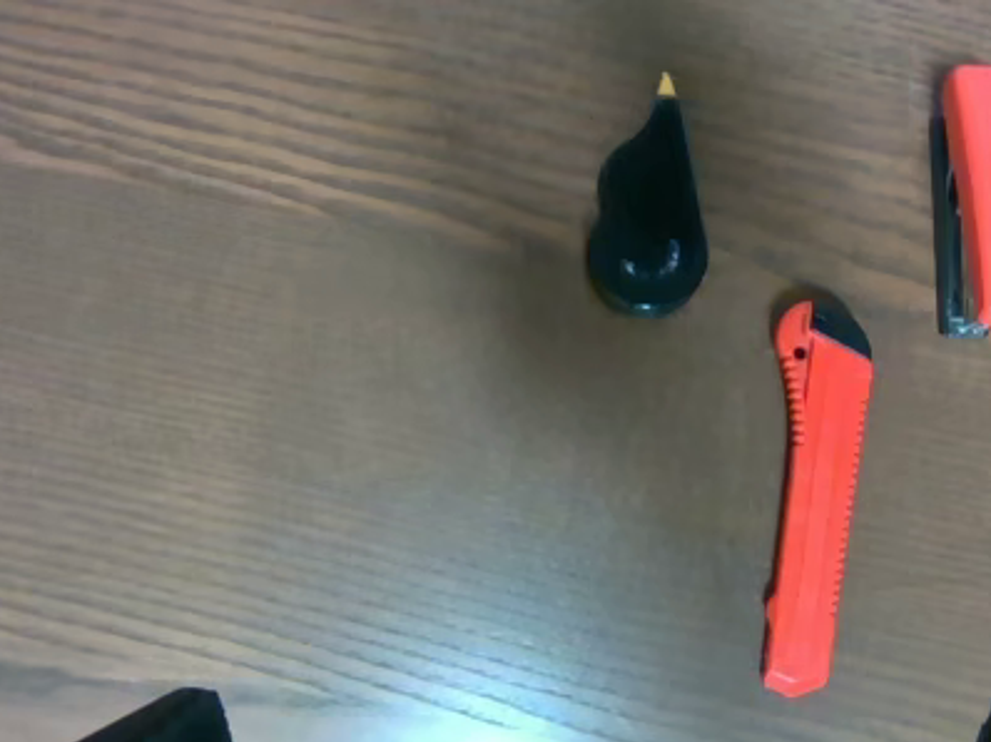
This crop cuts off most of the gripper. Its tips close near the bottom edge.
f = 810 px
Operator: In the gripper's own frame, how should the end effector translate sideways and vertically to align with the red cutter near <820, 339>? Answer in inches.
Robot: 3.3 to the right; 1.0 down
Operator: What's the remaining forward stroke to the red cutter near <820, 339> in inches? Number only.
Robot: 8.8
